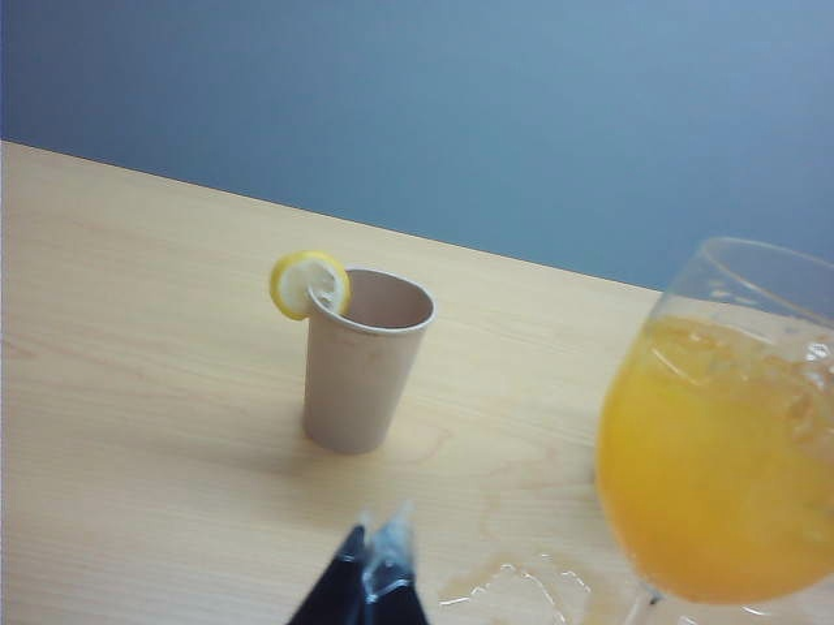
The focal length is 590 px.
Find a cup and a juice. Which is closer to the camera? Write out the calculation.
Cup: pixel (362, 348), depth ≈ 31.0 cm
Juice: pixel (717, 445), depth ≈ 15.2 cm
Depths: 15.2 < 31.0
Answer: juice
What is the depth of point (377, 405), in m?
0.339
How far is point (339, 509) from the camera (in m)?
0.316
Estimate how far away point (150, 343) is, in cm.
41.0
